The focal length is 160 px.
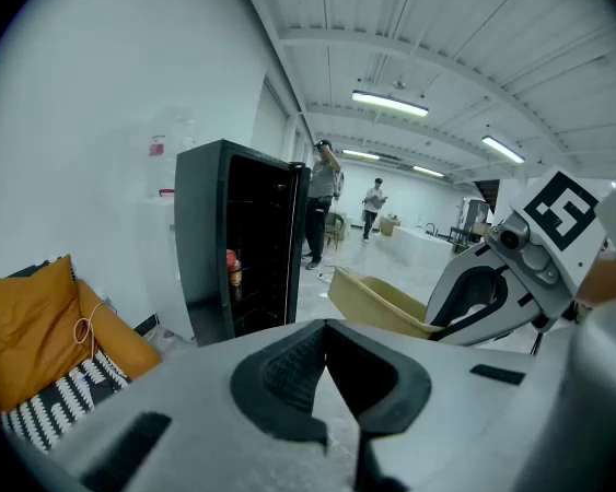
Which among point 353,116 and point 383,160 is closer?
point 353,116

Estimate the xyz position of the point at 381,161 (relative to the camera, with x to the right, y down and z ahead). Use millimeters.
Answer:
(2461, -2900, 4882)

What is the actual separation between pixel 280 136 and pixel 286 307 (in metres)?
3.338

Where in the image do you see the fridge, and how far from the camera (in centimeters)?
(240, 233), 87.2 centimeters

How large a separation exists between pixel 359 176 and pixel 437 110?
10.906 feet

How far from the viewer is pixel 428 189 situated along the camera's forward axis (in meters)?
4.766

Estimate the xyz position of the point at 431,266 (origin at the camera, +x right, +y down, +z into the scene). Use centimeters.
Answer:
(227.6, 39.5, 256.9)

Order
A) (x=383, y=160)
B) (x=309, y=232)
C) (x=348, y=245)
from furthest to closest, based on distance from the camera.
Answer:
(x=383, y=160) > (x=348, y=245) > (x=309, y=232)

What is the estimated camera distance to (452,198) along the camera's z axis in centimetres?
464.9

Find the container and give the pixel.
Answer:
(375, 297)

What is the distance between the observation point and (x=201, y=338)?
2.259 ft

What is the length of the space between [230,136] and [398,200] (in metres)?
5.383

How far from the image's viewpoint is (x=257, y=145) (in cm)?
232.4

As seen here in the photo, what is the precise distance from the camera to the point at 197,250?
1.666 ft

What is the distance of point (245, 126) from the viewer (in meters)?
1.450

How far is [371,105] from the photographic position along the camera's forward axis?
2.414 m

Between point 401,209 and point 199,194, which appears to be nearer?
point 199,194

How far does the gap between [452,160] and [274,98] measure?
490.7 centimetres

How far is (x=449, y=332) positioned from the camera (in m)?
0.101
